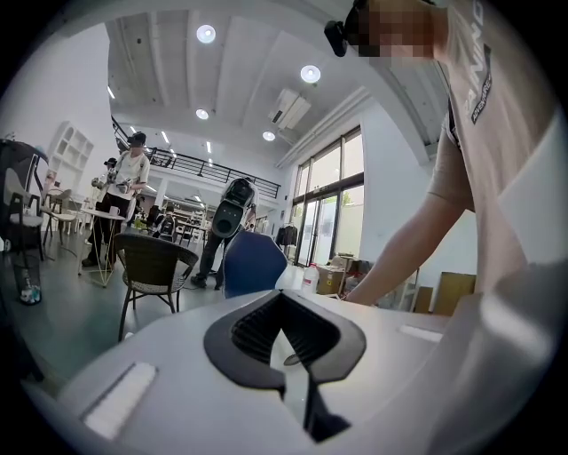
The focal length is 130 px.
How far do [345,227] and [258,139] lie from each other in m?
5.60

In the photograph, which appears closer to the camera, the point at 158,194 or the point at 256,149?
the point at 158,194

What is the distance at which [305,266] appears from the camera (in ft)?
14.13

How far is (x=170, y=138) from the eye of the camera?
14.424ft

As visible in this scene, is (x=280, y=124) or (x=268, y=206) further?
(x=268, y=206)

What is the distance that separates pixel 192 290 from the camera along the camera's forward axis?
154.6cm

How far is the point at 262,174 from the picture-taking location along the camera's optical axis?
613.7cm

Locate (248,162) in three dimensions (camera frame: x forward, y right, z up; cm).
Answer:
(584.0, -160.2, 298.5)

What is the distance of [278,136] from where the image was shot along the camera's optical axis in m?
5.40

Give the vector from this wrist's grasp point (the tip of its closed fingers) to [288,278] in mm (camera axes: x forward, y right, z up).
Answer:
(3117, 156, -1267)

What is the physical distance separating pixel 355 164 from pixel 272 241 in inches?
139.02

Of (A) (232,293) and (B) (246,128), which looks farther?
(B) (246,128)

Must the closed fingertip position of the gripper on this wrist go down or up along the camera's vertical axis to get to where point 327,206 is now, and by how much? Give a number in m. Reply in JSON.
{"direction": "up", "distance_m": 0.653}

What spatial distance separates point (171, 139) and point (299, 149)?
5.87m

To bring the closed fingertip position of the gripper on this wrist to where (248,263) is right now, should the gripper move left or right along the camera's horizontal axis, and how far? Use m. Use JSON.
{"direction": "left", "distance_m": 0.236}

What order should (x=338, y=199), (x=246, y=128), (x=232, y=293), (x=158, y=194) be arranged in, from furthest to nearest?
(x=246, y=128) > (x=158, y=194) > (x=338, y=199) > (x=232, y=293)

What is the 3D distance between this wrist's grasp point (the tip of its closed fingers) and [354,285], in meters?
2.19

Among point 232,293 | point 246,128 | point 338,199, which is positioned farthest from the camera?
point 246,128

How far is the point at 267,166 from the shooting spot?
20.315ft

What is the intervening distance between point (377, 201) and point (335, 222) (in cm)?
138.4

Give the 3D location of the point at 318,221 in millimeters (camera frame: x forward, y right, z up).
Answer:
(4246, 1157, 136)

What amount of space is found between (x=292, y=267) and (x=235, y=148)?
224.32 inches

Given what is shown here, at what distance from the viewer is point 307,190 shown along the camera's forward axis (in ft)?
16.57

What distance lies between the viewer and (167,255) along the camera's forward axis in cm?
54.7

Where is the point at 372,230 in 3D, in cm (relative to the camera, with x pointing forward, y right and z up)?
(226.4, 170.1, -8.9)

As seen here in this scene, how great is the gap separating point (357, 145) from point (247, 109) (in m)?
4.41

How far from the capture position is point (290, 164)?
6.08 metres
